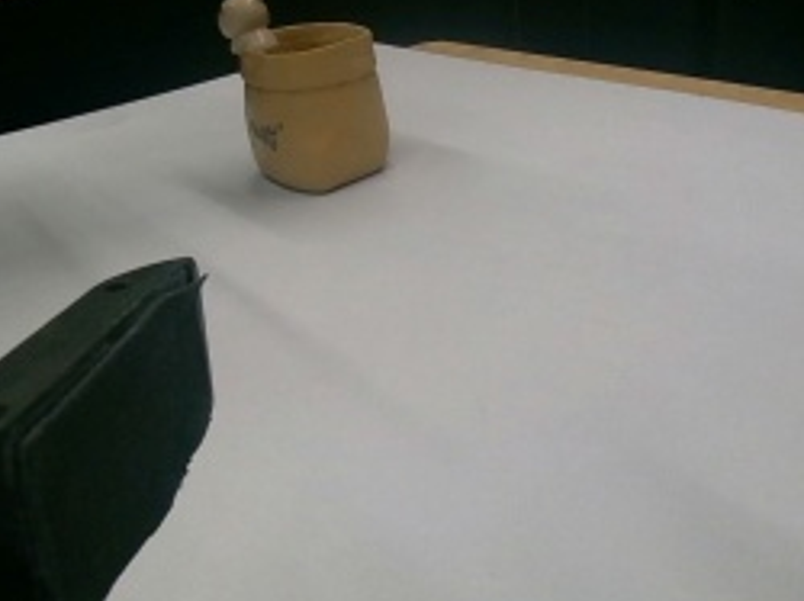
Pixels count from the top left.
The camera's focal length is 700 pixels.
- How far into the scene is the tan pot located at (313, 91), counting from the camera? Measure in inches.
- 14in
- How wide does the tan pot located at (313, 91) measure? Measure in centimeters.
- 7cm
